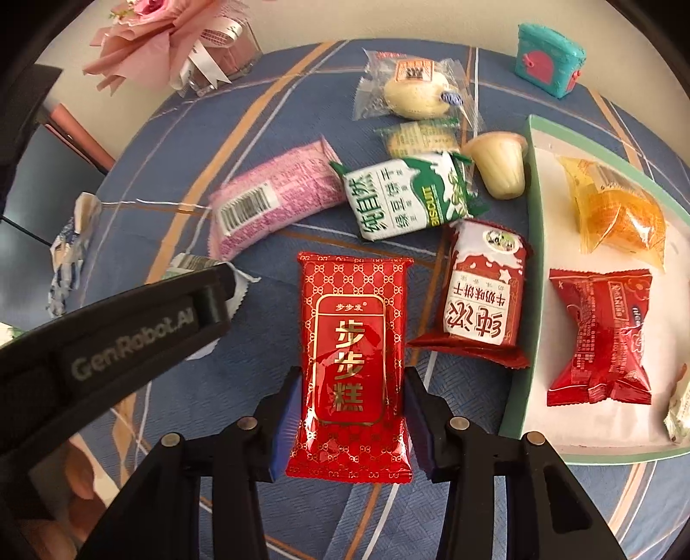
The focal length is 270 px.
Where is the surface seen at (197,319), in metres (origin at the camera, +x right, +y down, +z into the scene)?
(-0.040, 0.004, 0.061)

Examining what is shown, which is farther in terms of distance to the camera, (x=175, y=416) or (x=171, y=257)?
(x=171, y=257)

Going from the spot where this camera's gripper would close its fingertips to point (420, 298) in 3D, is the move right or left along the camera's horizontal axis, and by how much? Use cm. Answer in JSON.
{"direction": "right", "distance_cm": 3.8}

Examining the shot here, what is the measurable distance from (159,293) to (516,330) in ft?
0.445

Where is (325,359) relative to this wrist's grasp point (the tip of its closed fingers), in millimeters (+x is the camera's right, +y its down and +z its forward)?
(-11, -12, -16)

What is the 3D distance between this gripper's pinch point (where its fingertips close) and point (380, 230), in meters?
0.078

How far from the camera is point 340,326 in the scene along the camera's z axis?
11.6 centimetres

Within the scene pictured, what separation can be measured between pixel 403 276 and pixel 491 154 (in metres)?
0.102

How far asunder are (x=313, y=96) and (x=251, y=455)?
30.1 centimetres

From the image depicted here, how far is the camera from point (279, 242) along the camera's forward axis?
0.554 feet

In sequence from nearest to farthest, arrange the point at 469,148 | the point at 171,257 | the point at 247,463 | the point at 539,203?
the point at 247,463
the point at 539,203
the point at 469,148
the point at 171,257

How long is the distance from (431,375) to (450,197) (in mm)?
94

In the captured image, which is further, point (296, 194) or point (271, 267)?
point (271, 267)

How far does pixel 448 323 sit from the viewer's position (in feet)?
0.373

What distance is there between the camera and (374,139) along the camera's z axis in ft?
0.585

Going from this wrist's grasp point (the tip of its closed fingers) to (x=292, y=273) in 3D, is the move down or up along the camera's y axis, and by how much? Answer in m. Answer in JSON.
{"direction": "up", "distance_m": 0.055}

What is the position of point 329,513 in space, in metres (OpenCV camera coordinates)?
(-0.012, 0.122, 0.117)

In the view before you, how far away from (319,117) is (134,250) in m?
0.232

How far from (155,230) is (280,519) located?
0.274 meters

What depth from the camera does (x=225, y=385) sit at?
150 millimetres

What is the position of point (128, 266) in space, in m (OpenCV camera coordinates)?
(-0.234, -0.039, 0.206)

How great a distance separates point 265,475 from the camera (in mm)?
62

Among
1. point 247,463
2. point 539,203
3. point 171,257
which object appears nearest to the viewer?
point 247,463

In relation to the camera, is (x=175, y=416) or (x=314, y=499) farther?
(x=175, y=416)

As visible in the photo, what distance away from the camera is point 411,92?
0.150 metres

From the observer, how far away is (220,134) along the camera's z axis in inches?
9.07

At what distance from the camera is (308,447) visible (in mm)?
103
